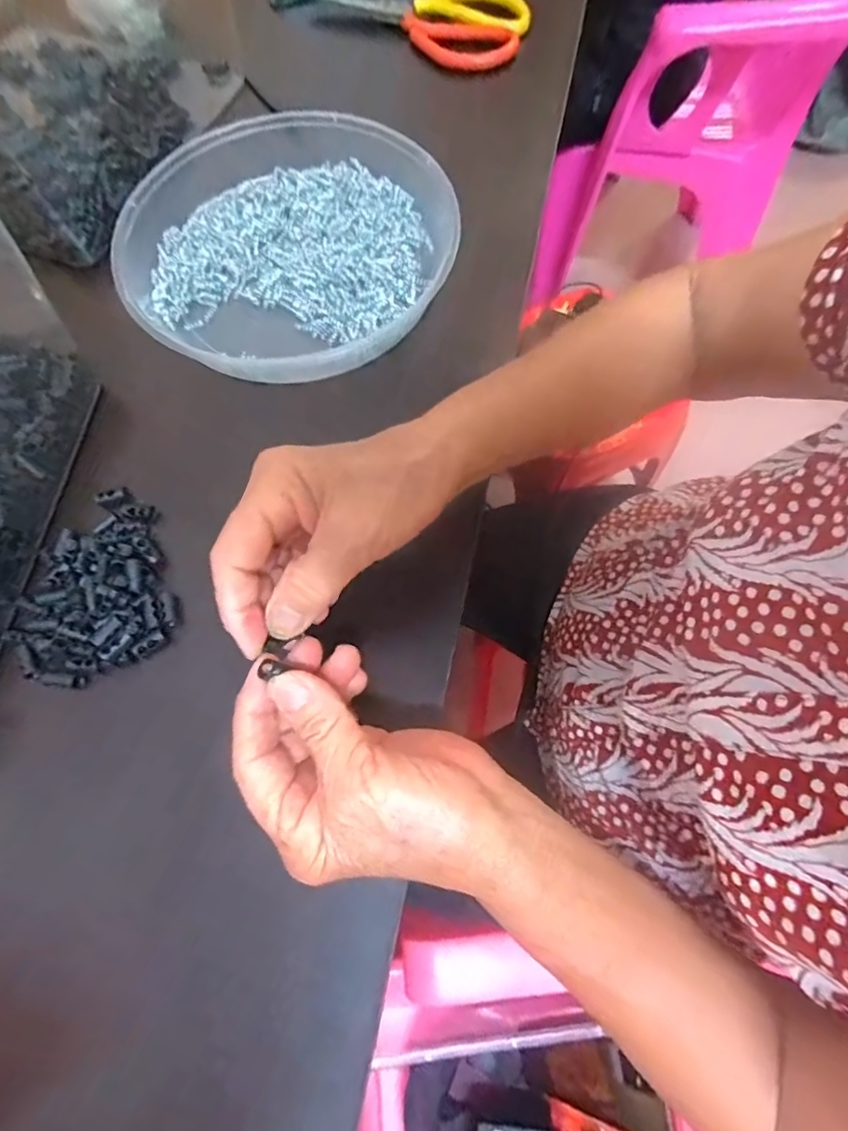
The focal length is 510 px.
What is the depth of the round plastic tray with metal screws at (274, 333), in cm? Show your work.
Edge pixels: (111, 245), (460, 245)
Actual size ≈ 25.1 cm
Apparent size = 460 - 111 = 349 px
Depth = focal length × actual size / apparent size = 510 × 25.1 / 349 = 36.7 cm
